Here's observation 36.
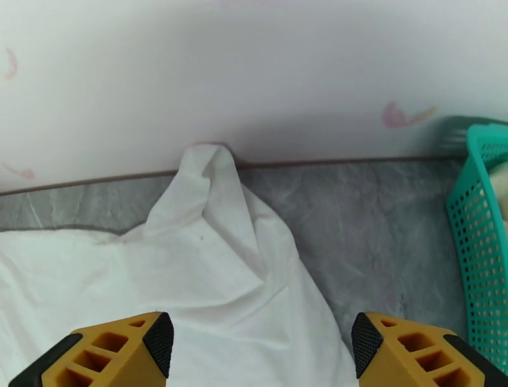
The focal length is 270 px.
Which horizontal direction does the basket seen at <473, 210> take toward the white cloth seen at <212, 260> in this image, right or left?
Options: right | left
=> left
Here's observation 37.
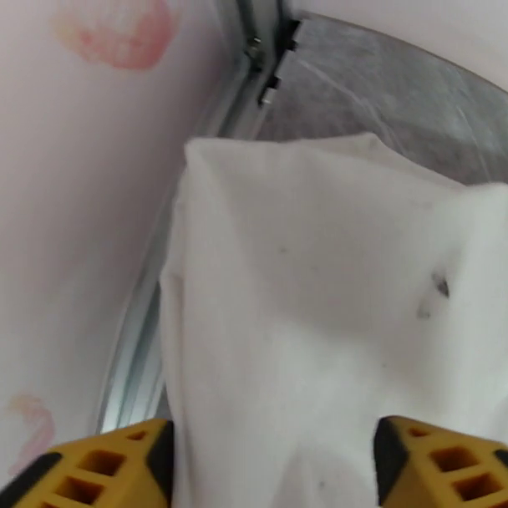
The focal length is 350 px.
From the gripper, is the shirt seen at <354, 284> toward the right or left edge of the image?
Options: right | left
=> right
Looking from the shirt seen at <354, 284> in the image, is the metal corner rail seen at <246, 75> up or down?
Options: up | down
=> up
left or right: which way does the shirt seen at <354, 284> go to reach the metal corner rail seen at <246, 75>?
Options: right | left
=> left
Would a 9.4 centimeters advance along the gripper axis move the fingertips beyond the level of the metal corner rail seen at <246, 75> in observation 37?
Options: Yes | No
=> No
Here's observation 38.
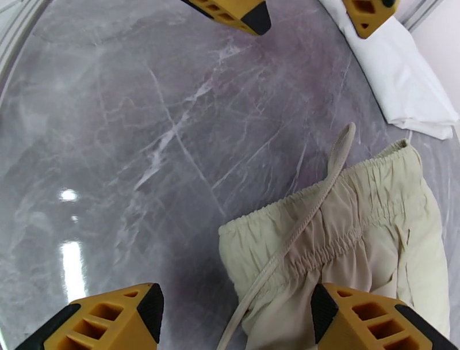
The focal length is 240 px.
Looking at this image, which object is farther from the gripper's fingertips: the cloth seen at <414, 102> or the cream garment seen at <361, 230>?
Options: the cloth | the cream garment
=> the cloth
